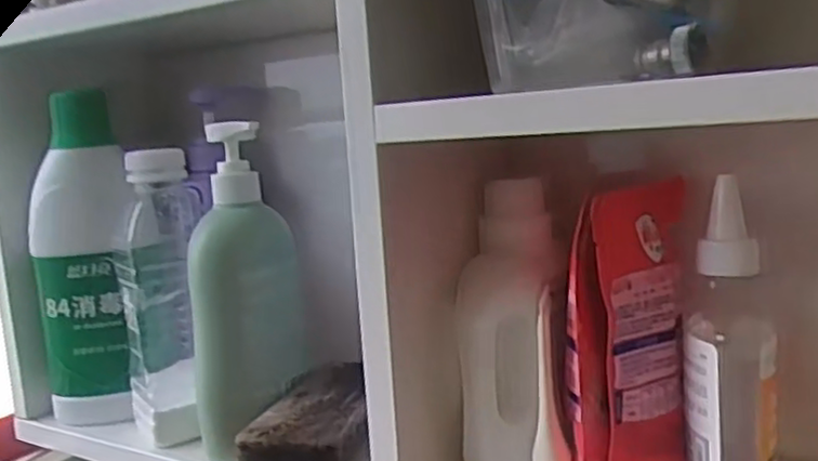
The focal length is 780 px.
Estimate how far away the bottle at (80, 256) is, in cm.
60.3
